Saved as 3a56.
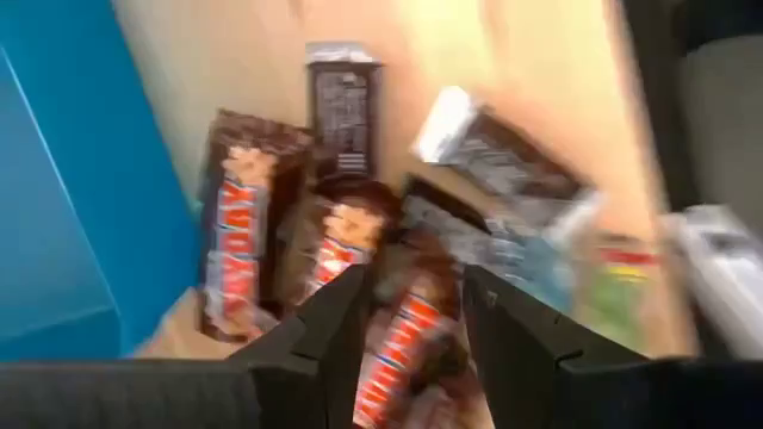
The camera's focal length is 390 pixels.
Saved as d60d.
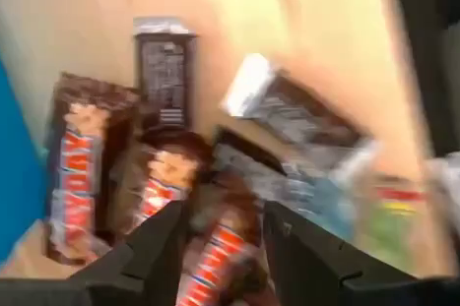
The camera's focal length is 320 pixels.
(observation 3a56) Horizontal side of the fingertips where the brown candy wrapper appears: left
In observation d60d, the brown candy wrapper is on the left.
